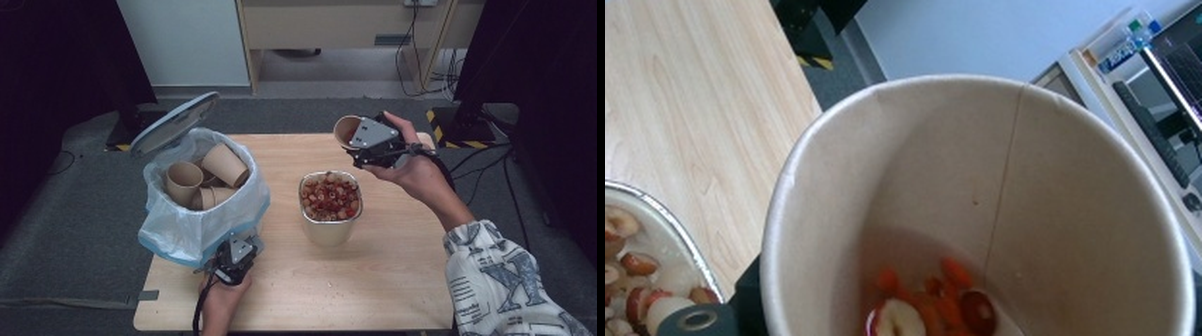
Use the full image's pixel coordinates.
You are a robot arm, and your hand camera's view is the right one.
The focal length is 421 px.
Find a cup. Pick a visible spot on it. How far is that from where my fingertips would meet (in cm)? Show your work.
Where the fingertips would meet: pixel (950, 234), depth: about 11.2 cm
Cup: pixel (972, 172), depth: about 11.7 cm
Forward = object depth - fingertip depth = 11.7 - 11.2 = 0.5 cm
Right of the fingertips: about 0.7 cm
Down from the fingertips: about -1.7 cm
Total distance = sqrt(forward^2 + right^2 + down^2) = sqrt(0.5^2 + 0.7^2 + (-1.7)^2) = 1.9 cm
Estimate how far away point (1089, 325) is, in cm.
9.5
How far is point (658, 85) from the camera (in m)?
0.39
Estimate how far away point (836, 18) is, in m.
1.54
